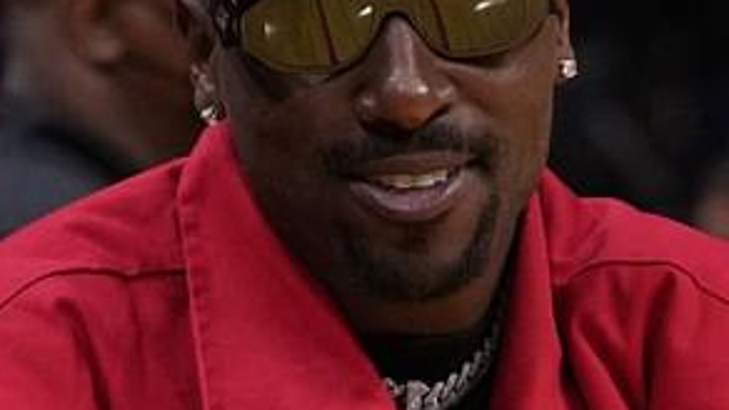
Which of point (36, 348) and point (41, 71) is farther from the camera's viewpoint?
point (41, 71)

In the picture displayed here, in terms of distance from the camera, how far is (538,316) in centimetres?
464

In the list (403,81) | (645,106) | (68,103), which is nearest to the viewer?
(403,81)

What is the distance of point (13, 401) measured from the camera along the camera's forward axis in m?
4.33

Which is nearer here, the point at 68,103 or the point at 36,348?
the point at 36,348

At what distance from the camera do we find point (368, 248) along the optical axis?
448 centimetres

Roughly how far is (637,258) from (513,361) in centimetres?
18

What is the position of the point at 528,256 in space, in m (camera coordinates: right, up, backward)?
(0.13, -0.04, -4.70)

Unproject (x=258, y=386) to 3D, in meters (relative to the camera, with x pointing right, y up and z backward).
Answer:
(-0.08, -0.13, -4.48)

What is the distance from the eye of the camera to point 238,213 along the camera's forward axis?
4.64 meters

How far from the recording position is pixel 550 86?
4.59m

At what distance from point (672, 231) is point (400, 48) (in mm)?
531

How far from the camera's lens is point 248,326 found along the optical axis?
455cm

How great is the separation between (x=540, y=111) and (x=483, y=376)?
283 millimetres

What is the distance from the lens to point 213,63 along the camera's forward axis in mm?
4723

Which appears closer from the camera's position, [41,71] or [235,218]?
[235,218]

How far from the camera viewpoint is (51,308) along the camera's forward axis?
4.46 m

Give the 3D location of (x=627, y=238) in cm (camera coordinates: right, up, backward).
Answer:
(21, -3, -482)

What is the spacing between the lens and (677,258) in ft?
15.5

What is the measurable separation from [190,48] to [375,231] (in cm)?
42

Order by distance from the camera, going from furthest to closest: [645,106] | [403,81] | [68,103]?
[645,106] → [68,103] → [403,81]

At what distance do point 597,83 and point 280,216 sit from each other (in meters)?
13.6

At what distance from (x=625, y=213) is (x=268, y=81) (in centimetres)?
53
